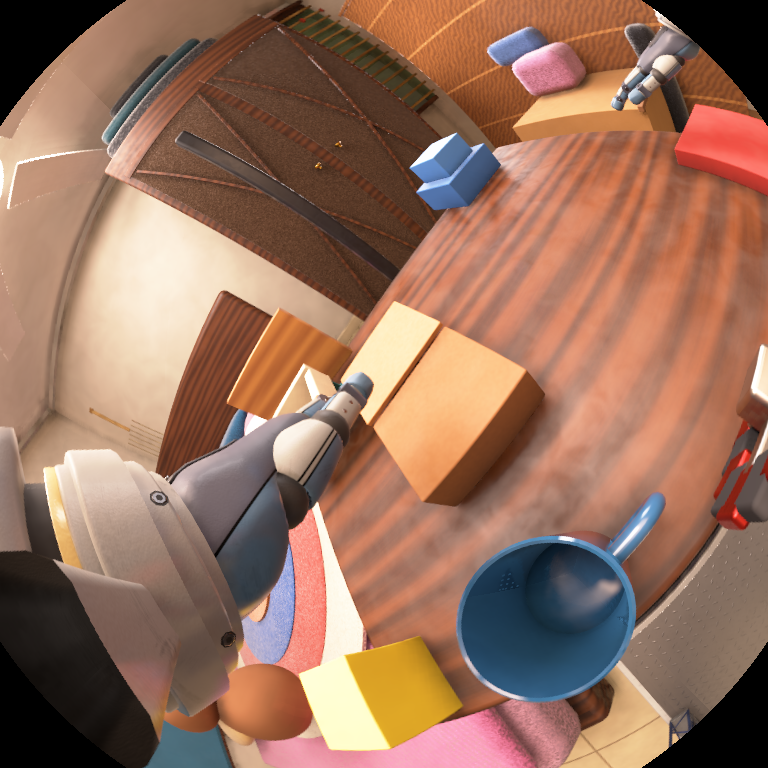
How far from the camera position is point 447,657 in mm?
157

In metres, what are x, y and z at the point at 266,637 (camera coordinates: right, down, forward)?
(-0.460, 0.993, 0.699)

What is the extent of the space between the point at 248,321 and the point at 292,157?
3.263 feet

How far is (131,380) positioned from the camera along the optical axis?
1.806m

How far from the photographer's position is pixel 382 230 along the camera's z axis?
4.352 feet

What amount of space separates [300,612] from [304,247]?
4.981ft

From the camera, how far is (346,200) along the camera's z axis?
1182mm

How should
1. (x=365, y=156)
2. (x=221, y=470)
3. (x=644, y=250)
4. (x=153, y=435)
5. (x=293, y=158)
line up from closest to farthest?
(x=221, y=470)
(x=644, y=250)
(x=293, y=158)
(x=365, y=156)
(x=153, y=435)

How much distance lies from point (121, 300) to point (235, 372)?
1357 mm

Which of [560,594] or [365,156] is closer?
[560,594]

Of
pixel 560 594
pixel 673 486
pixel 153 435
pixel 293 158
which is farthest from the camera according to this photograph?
pixel 153 435

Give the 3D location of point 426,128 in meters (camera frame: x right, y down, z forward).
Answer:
(0.242, -1.452, 1.099)

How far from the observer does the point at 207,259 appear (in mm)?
1731

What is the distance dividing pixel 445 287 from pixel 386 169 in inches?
49.76

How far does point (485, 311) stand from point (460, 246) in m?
0.162

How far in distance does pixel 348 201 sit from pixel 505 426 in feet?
4.583

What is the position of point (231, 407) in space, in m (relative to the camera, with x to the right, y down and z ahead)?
(-1.069, 0.165, 1.749)

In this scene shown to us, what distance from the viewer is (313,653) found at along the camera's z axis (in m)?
0.530

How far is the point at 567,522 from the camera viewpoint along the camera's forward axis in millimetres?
155

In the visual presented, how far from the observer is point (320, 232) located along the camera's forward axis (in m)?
1.200

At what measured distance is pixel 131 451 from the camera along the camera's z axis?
79.82 inches

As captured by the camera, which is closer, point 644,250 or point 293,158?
point 644,250

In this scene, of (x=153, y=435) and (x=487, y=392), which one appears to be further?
(x=153, y=435)
